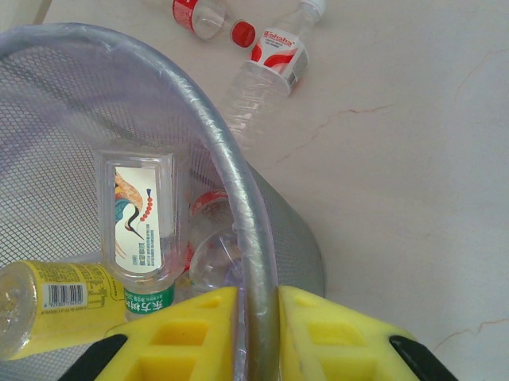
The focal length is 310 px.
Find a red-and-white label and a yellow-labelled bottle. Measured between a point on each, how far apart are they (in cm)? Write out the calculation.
Red-and-white label: at (280, 51), depth ~ 35.7 cm
Yellow-labelled bottle: at (57, 305), depth ~ 21.3 cm
Offset in the image plane ~ 29.1 cm
Depth offset = 35.7 - 21.3 = 14.4 cm
Distance = sqrt(offset in the image plane**2 + depth offset**2) = sqrt(29.1**2 + 14.4**2) = 32.5 cm
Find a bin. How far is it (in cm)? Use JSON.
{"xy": [82, 86], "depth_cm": 17.7}
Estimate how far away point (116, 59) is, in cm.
13.1
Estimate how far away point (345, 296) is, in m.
0.334
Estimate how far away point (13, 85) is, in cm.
17.6
